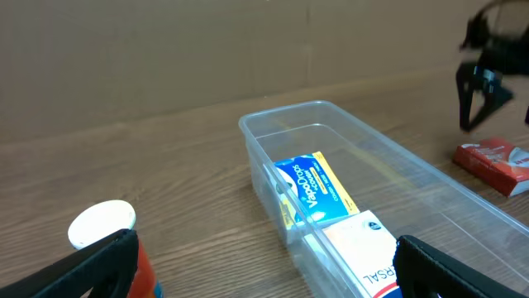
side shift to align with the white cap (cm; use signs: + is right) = -9.0
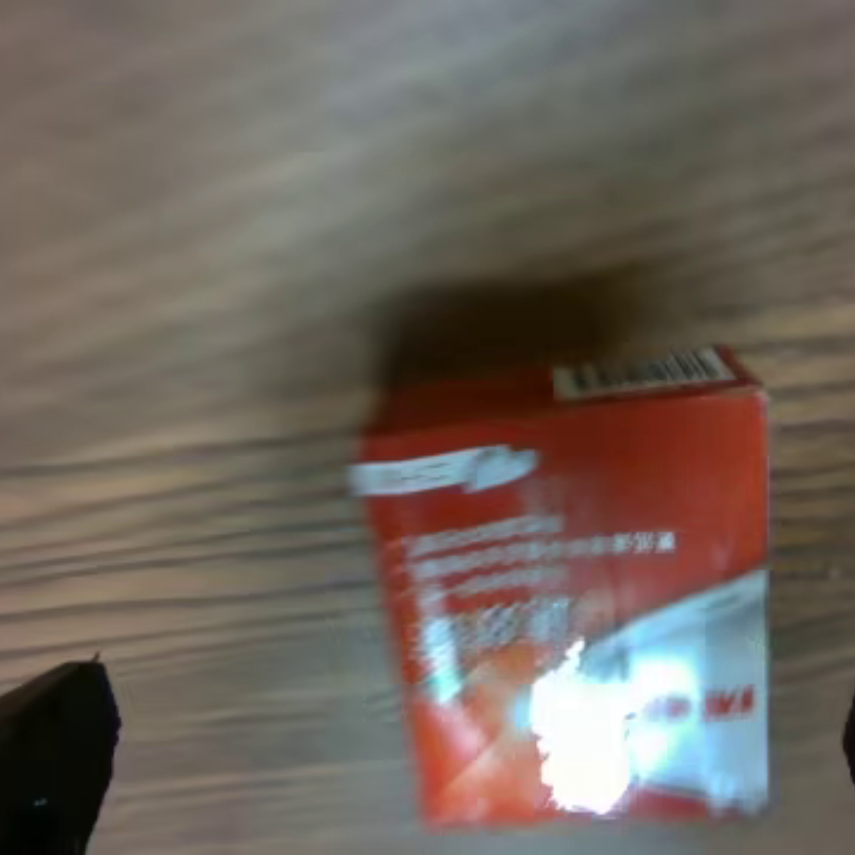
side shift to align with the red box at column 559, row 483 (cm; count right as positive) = 1.5
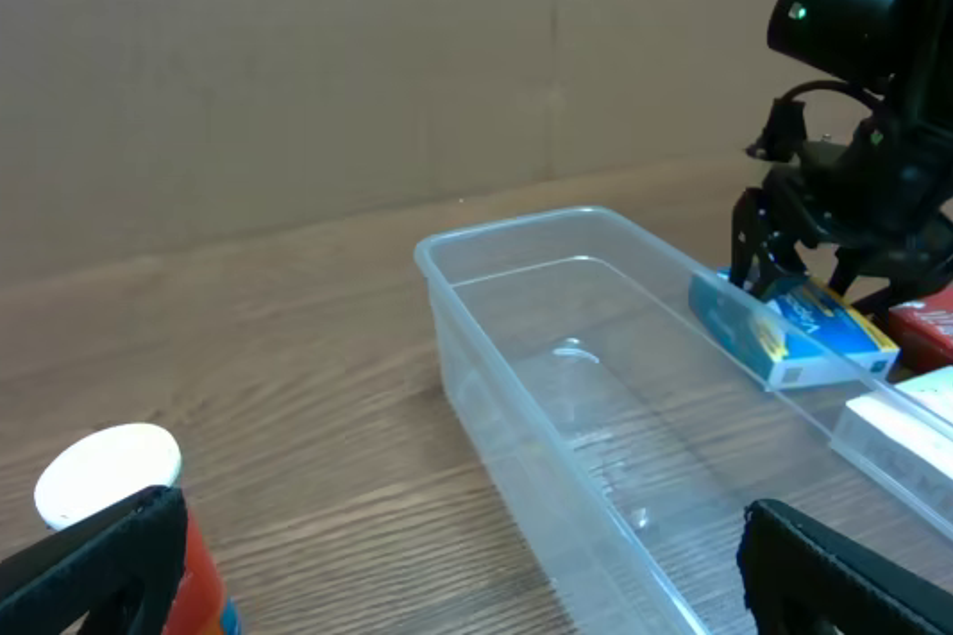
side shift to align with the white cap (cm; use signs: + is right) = -9.0
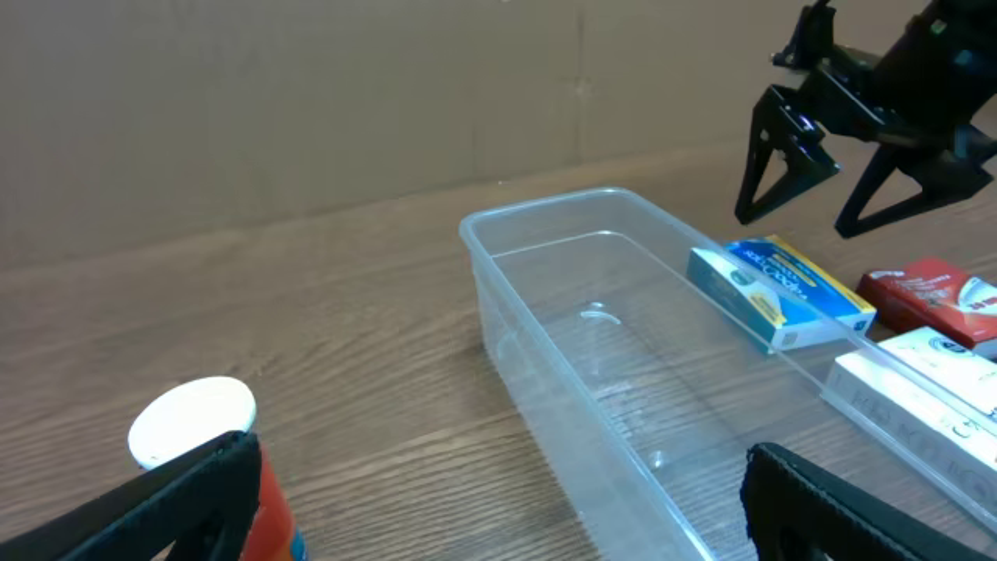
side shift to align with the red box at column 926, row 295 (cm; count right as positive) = 30.9
